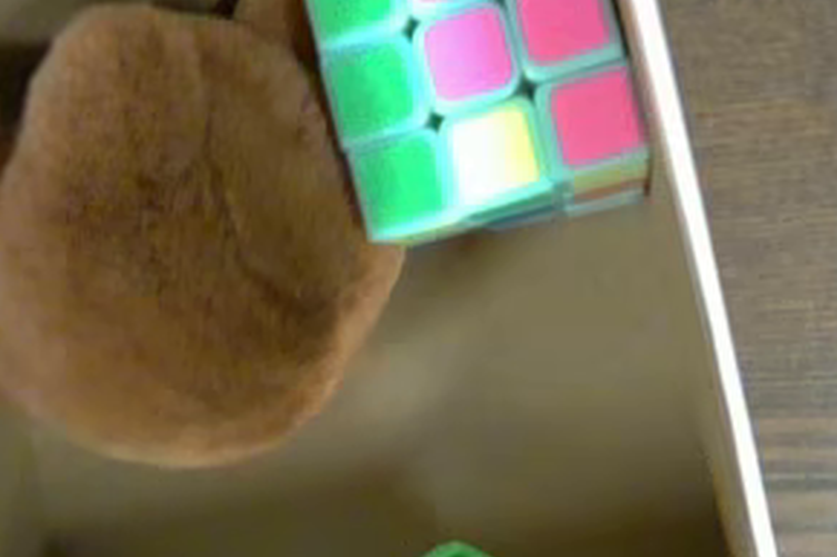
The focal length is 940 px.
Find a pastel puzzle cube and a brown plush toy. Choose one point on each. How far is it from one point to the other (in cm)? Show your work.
Pastel puzzle cube: at (477, 79), depth ≈ 17.7 cm
Brown plush toy: at (137, 278), depth ≈ 16.4 cm
Gap across the image ≈ 7.2 cm
Depth gap = 17.7 − 16.4 = 1.3 cm
Distance = √(gap across the image² + depth gap²) = √(7.2² + 1.3²) = 7.3 cm
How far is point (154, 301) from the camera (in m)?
0.166
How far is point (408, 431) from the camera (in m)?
0.244
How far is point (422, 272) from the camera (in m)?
0.240
